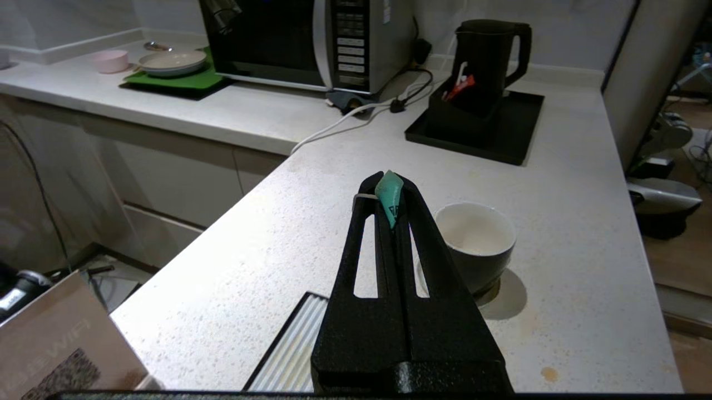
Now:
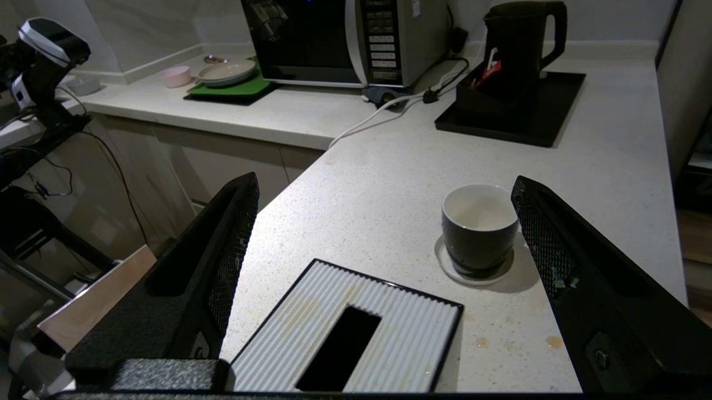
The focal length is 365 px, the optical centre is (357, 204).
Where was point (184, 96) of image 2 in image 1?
[120, 84]
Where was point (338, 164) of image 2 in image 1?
[303, 172]
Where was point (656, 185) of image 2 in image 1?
[620, 208]
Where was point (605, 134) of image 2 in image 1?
[568, 155]
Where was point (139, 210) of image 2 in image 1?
[56, 211]
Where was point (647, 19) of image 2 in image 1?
[595, 50]
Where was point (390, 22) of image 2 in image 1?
[361, 25]
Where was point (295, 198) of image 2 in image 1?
[256, 207]
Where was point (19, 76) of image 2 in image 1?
out of view
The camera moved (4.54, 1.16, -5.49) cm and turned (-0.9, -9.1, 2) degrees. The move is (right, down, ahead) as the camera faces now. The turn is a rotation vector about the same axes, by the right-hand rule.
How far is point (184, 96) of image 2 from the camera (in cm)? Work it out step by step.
Same point in image 1: (120, 84)
Lens distortion: small
Without the rotation = (120, 84) rotated by (0.9, 9.1, -2) degrees = (191, 95)
Disparity in x = 191 - 184 = 7 px, too small to triangulate
Estimated depth ~ 120.9 cm
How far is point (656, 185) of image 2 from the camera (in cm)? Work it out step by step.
Same point in image 1: (620, 208)
Lens distortion: small
Without the rotation = (620, 208) rotated by (0.9, 9.1, -2) degrees = (720, 191)
Disparity in x = 720 - 656 = 64 px
Pixels from centre = 720 - 357 = 363 px
Depth = (focal length * move right - pixels from centre * move ahead) / disparity = (365 * 4.54 - 363 * (-5.49)) / 64 = (1657.1 - (-1992.87)) / 64 = 3649.97 / 64 = 57.0 cm
